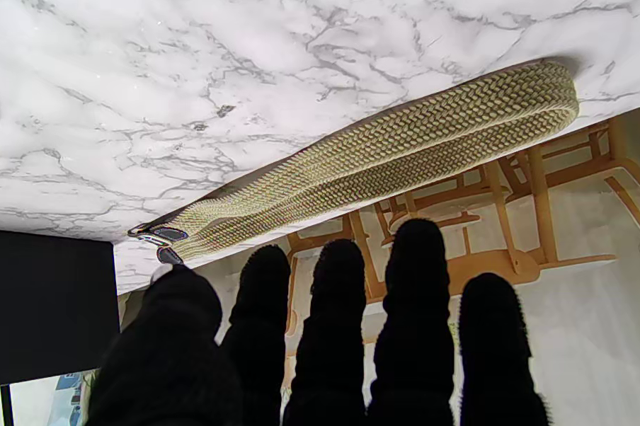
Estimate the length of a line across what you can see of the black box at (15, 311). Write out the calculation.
Real size ≈ 14.2 cm
Edge pixels: (14, 233), (17, 381)
Apparent size = √((17 - 14)² + (381 - 233)²) = 148 px
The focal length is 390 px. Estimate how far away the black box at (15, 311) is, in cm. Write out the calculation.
Distance = focal length × real size / apparent size = 390 × 14.2 / 148 = 37.4 cm
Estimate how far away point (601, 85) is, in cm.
29.6
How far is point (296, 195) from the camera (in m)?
0.374
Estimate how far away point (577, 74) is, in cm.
27.6
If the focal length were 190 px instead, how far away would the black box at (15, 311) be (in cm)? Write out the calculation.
Distance = focal length × real size / apparent size = 190 × 14.2 / 148 = 18.2 cm
